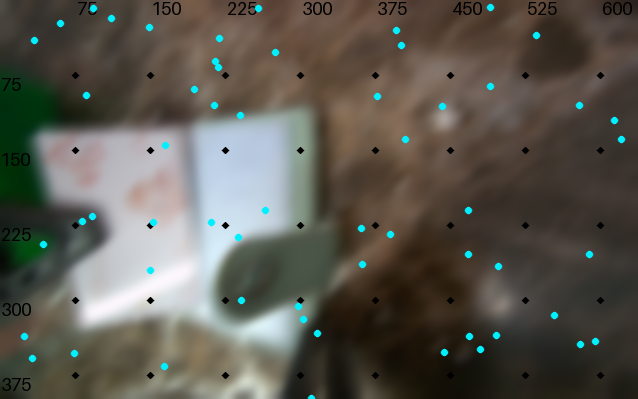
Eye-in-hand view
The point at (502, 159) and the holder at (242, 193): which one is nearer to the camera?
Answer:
The point at (502, 159).
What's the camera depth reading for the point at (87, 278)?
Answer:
10.6 cm.
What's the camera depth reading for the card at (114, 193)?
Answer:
10.4 cm.
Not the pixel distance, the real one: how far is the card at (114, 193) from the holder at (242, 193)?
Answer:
6.0 cm.
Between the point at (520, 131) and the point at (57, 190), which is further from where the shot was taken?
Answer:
The point at (57, 190).
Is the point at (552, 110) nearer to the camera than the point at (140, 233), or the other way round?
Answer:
The point at (552, 110).
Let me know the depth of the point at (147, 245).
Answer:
11.1 cm.
